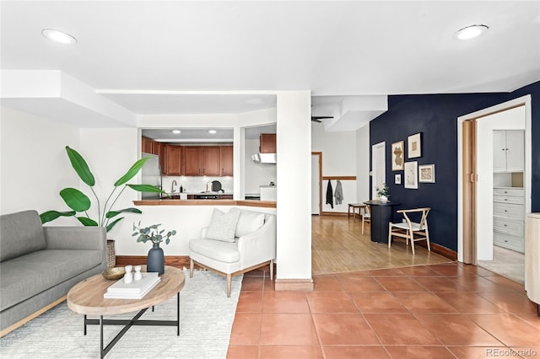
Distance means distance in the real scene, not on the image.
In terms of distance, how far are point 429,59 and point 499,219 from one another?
3.97m

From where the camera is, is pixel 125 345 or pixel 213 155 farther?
pixel 213 155

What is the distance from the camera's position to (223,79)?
2.88 meters

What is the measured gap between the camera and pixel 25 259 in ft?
8.81

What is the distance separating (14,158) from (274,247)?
3.19 metres

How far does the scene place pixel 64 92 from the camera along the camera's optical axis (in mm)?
2705

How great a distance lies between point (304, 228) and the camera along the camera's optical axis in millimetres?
3252

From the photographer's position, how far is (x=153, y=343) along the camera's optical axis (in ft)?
7.09

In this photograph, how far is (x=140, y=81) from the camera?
2.92m

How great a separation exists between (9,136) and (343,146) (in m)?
7.91

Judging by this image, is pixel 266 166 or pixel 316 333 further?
pixel 266 166

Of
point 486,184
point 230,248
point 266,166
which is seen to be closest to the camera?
point 230,248

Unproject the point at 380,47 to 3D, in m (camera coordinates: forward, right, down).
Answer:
(2.21, 0.88, -1.04)

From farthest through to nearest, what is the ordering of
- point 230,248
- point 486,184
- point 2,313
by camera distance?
1. point 486,184
2. point 230,248
3. point 2,313

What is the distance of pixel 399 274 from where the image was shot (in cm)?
364

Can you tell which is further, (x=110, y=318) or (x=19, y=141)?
(x=19, y=141)

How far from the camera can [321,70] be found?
266cm

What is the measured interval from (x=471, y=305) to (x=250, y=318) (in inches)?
85.5

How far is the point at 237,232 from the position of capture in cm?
368

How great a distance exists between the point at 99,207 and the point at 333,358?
376 cm

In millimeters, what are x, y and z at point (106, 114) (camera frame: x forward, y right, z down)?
(3463, -2022, -810)

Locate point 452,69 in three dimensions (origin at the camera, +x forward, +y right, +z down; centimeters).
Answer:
(266, 174, -105)

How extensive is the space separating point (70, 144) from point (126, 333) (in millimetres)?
3033
